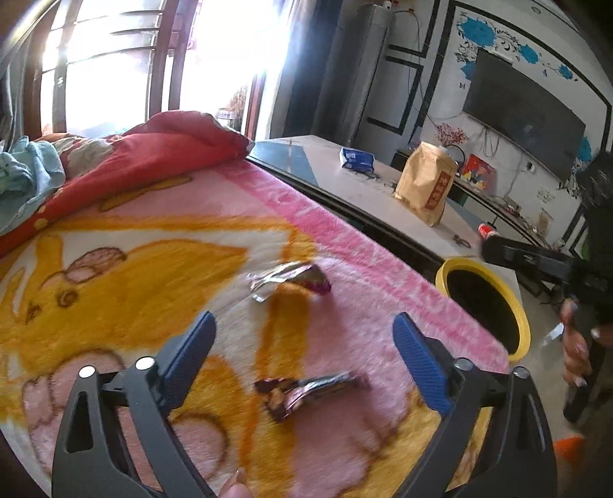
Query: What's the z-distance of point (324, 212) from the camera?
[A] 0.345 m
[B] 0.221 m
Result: [A] 0.345 m
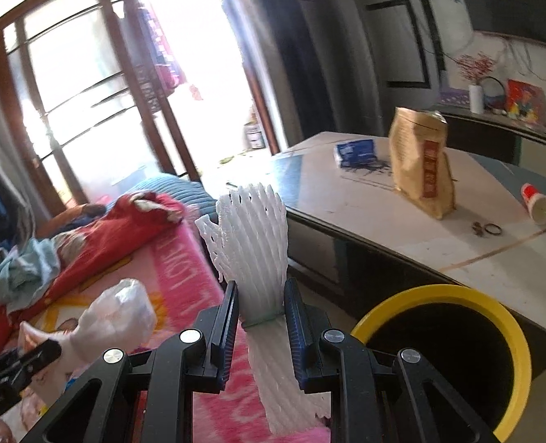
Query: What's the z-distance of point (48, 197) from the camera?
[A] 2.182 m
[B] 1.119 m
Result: [B] 1.119 m
